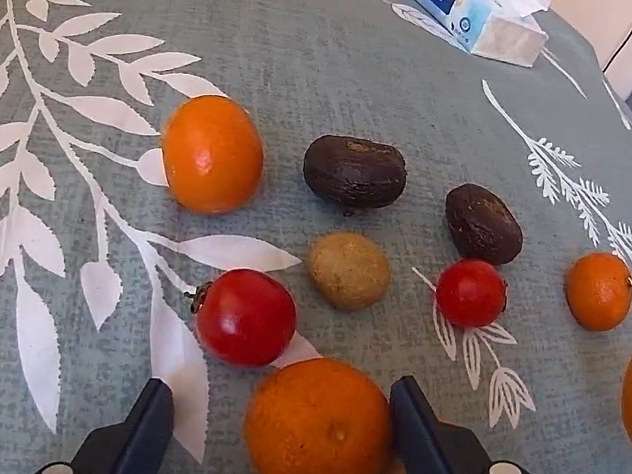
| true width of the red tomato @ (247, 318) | 2.9 centimeters |
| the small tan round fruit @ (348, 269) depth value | 14.2 centimeters |
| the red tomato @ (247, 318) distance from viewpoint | 12.1 centimeters |
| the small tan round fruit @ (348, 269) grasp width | 2.5 centimeters |
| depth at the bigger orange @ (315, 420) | 10.3 centimeters |
